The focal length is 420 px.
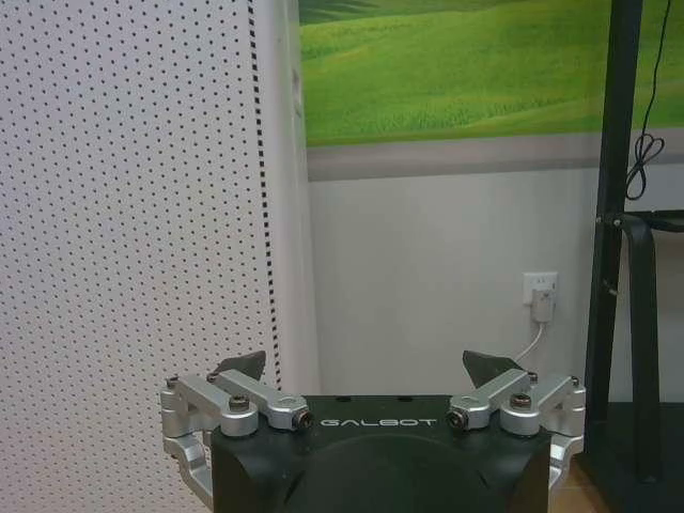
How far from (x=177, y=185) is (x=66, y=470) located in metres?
0.51

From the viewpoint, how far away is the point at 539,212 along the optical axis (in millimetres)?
1035

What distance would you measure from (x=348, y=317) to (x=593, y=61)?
846 mm

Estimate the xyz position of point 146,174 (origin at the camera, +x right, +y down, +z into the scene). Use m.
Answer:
(-0.270, -0.120, 0.579)

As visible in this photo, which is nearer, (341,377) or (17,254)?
(17,254)

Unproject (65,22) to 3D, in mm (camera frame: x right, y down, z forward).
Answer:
(-362, -312, 546)

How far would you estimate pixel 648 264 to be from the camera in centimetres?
80.2

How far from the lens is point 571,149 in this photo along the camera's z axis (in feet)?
3.29

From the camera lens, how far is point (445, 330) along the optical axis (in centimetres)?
111.1

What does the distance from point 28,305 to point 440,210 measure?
2.799 feet

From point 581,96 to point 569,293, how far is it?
477 millimetres

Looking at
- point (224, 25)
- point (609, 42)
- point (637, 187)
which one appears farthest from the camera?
point (637, 187)

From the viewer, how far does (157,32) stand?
54.3 cm

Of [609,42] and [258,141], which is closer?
[258,141]

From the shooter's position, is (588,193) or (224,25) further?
(588,193)

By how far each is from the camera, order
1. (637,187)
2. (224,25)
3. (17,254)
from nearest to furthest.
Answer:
1. (224,25)
2. (17,254)
3. (637,187)

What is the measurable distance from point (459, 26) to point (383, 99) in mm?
236

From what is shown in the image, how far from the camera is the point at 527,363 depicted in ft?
3.64

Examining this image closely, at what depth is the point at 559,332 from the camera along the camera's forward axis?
109.2 cm

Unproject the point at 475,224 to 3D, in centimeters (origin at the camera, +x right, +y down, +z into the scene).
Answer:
(33.1, -9.2, 105.1)

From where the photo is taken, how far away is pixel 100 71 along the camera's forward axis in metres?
0.56

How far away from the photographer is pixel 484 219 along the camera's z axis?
104.7 centimetres

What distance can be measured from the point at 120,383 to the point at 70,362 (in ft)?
0.27
